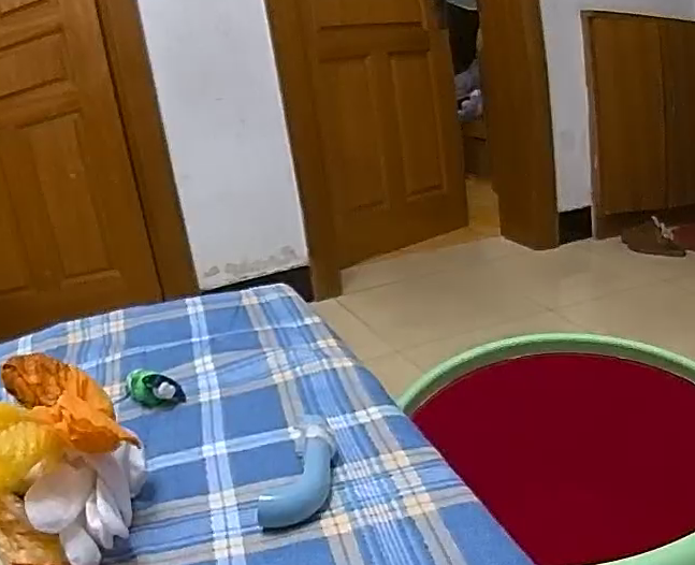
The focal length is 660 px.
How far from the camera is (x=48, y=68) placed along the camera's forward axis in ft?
6.229

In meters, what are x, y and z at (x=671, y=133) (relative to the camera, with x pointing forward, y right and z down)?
(2.488, 1.339, -0.672)

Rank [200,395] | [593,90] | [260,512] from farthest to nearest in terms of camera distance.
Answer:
[593,90], [200,395], [260,512]

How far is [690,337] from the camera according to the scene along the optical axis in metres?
1.639

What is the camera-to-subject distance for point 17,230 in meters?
2.056

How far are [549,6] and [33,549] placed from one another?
95.27 inches

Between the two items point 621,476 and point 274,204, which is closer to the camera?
point 621,476

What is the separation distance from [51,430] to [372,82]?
2287mm

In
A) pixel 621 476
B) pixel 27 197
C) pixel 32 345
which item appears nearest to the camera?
pixel 621 476

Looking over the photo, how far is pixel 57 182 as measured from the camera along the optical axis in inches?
79.46

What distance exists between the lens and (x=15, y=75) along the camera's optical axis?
1.898 metres

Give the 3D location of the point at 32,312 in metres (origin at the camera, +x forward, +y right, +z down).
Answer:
(2.137, -1.089, 0.070)

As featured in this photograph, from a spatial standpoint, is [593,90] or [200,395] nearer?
[200,395]

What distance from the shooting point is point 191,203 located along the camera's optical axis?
1929mm

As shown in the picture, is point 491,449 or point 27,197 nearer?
point 491,449

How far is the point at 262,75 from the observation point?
75.05 inches

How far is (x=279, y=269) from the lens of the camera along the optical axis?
209.6 centimetres

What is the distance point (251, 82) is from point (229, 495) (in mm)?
1758

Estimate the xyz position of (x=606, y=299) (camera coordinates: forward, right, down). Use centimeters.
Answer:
(193.7, 79.3, 2.2)

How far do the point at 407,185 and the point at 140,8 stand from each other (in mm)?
1241

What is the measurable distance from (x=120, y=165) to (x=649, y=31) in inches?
79.70

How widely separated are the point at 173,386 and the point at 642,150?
2.523m

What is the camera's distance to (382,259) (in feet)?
8.203
